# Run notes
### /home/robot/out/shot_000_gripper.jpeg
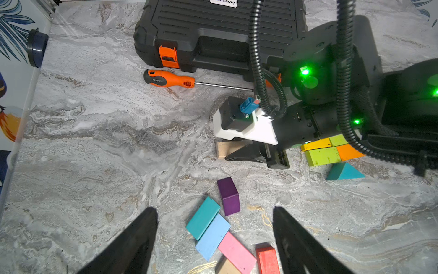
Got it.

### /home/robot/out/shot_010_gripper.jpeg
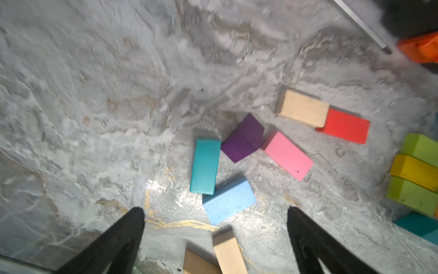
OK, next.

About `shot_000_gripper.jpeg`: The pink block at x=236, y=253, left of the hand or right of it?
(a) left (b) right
(b) right
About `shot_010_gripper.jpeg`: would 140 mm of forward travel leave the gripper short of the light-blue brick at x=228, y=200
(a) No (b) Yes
(a) No
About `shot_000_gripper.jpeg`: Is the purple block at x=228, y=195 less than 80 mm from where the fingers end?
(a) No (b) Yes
(a) No
